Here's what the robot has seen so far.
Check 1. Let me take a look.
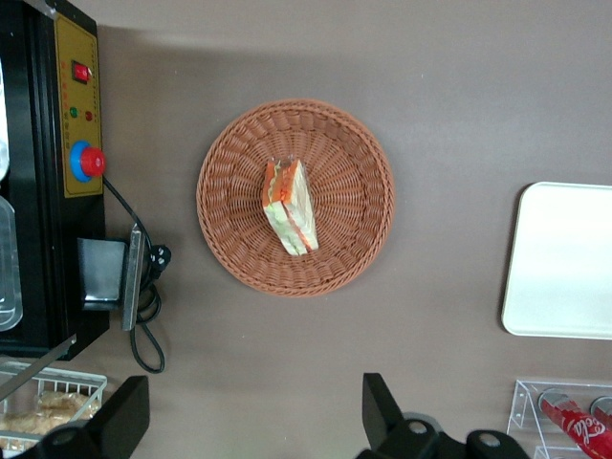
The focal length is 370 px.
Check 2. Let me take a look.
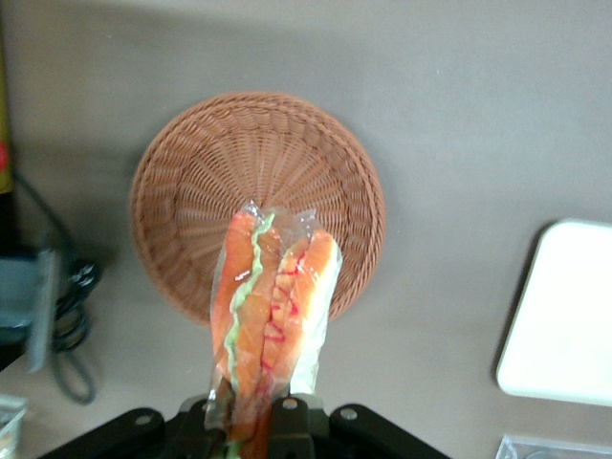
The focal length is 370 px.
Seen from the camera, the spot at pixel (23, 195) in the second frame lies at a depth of 462 mm.
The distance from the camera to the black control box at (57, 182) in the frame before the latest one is 472 mm.
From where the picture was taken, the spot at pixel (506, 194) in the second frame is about 473 mm away.
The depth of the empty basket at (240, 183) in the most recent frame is 448 mm.
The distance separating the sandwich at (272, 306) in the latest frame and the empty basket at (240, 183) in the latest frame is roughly 317 mm.
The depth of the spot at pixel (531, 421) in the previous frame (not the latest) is 675 mm.
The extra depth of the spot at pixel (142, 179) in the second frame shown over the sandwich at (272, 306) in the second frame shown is 256 mm.
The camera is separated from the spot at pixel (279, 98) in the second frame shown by 386 mm.
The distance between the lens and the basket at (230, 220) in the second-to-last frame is 588 mm.
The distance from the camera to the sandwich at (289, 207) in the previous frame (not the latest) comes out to 481 mm.
